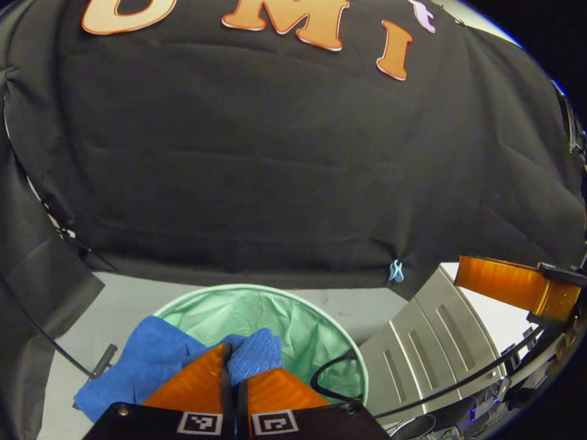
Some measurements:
Any idea how far the spot at [247, 105] is from the spot at [281, 121]? Measure in centimetres. Just the number. 11.2
In the actual world, the spot at [443, 208] is how far from the spot at [331, 175]? Measure in centimetres. Just the number. 69.5
What is the distance between the spot at [355, 273] and the spot at [268, 228], measured point to point? Measure in centimetres. Just the number. 57.3
Which is nearer in depth, the spot at [88, 159] or the spot at [331, 175]? spot at [88, 159]
Where along the depth axis is the spot at [247, 105], counting from the camera? Measure in centimetres. Just the number. 60.4
Depth of the spot at [355, 273] from the viewer? Measure in centimetres. Just the number. 117.5
Could you estimate how far the spot at [268, 228] is from the camera? Measure in centimetres. Just the number. 86.5
Which of the spot at [443, 208] and the spot at [281, 121] is the camera farther from? spot at [443, 208]
